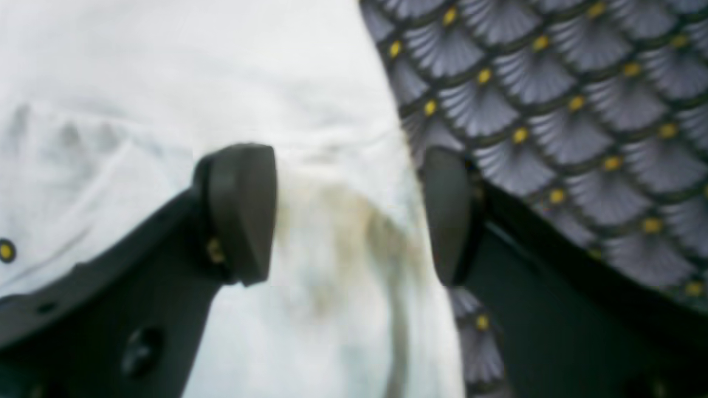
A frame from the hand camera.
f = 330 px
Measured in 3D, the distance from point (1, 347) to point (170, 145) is 11.7 cm.
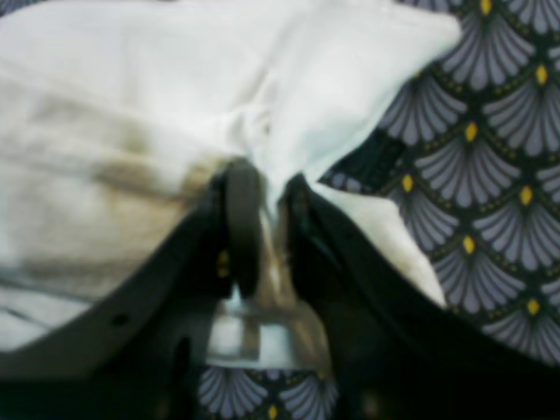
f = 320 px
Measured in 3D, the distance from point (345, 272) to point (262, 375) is 8.5 cm.
